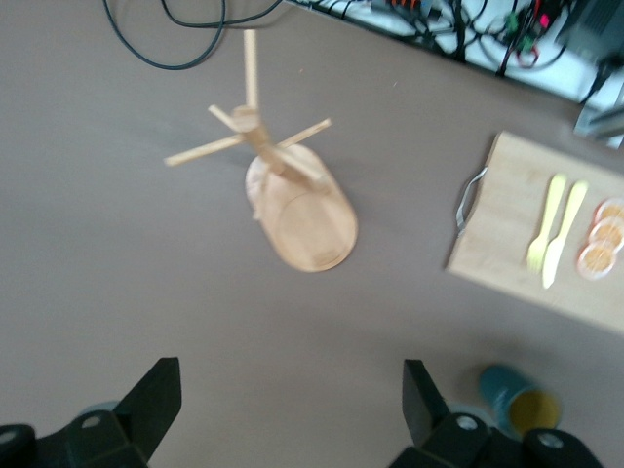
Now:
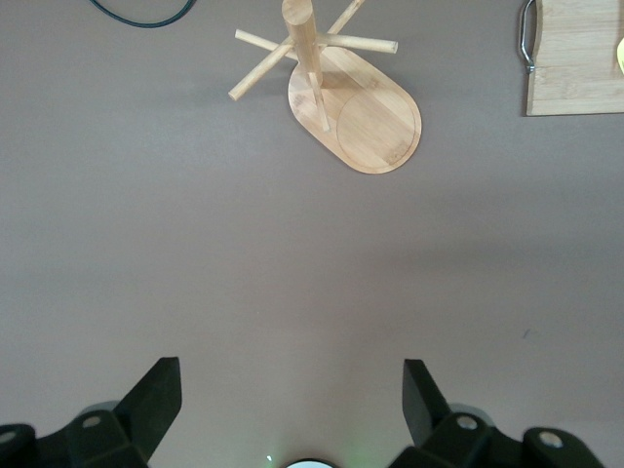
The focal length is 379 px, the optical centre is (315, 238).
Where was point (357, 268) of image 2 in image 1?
[251, 349]
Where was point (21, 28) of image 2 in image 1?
[37, 18]
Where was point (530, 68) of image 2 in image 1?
[460, 231]
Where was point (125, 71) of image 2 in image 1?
[113, 91]
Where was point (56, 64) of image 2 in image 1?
[53, 59]
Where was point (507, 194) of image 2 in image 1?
[409, 332]
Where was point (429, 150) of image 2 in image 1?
[354, 266]
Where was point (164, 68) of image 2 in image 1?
[149, 103]
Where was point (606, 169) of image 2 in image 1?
[499, 342]
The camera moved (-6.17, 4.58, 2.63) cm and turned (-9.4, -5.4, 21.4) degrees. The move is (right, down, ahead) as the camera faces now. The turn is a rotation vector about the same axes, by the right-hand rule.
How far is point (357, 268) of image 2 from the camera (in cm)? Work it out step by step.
Match in image 1: (251, 349)
Lens distortion: small
Corrected for the turn = (251, 349) rotated by (9.4, 5.4, -21.4) degrees = (320, 293)
Disparity in x = 320 - 357 = -37 px
Pixels from centre = 320 - 315 = 5 px
Depth = (focal length * move right - pixels from centre * move ahead) / disparity = (379 * (-6.17) - 5 * 2.63) / (-37) = (-2338.43 - 13.15) / (-37) = -2351.58 / (-37) = 63.6 cm
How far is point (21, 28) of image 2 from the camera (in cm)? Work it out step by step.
Match in image 1: (37, 18)
Lens distortion: small
Corrected for the turn = (37, 18) rotated by (9.4, 5.4, -21.4) degrees = (-4, 66)
Disparity in y = 66 - 28 = 38 px
Pixels from centre = 66 - 238 = -172 px
Depth = (focal length * move down - pixels from centre * move ahead) / disparity = (379 * 4.58 - (-172) * 2.63) / 38 = (1735.82 - (-452.36)) / 38 = 2188.18 / 38 = 57.6 cm
